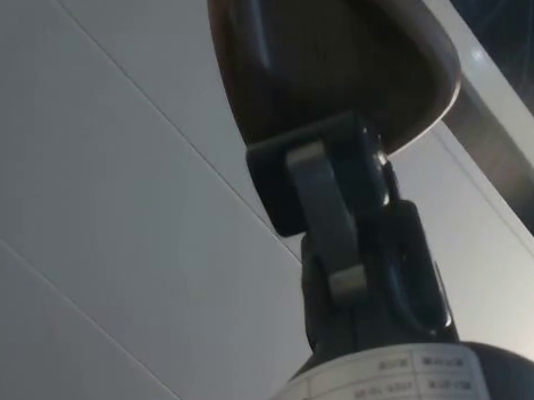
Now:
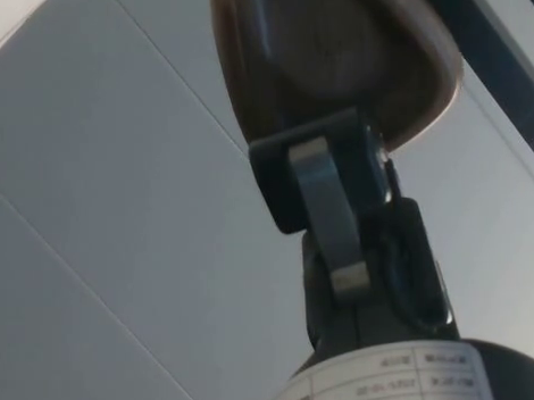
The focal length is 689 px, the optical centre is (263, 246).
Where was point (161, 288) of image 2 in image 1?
[84, 243]
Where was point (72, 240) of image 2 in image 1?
out of view
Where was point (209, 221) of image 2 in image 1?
[127, 174]
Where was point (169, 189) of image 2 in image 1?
[85, 145]
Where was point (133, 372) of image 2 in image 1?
[62, 327]
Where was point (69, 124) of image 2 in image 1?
out of view
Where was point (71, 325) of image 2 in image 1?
out of view
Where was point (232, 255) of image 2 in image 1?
[151, 206]
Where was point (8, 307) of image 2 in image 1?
out of view
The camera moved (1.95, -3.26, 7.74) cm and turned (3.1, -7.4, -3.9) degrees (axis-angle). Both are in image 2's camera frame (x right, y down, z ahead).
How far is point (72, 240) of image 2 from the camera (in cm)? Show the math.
In image 1: out of view, so can't triangulate
Estimated depth ≈ 138.3 cm
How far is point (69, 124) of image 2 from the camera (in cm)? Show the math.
In image 1: out of view, so can't triangulate
Estimated depth ≈ 130.5 cm
